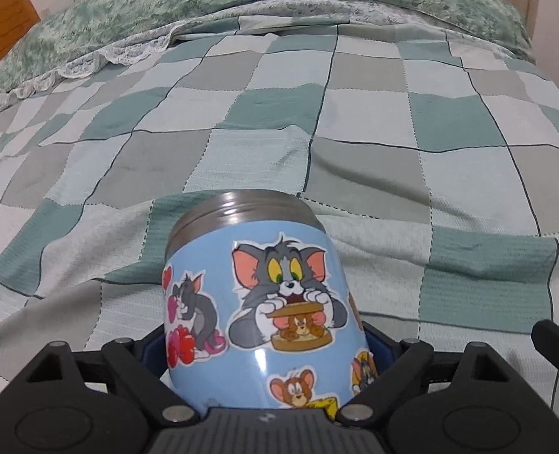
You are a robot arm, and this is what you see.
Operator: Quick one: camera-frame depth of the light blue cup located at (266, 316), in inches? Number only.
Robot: 3.5
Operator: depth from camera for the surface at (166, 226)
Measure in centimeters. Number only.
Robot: 20.8
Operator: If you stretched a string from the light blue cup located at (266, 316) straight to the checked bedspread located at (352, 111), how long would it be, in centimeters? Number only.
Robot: 27.0
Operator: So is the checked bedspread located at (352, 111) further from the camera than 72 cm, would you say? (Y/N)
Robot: N
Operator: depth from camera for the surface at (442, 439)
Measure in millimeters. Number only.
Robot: 44
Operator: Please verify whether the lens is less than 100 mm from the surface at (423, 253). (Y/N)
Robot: N
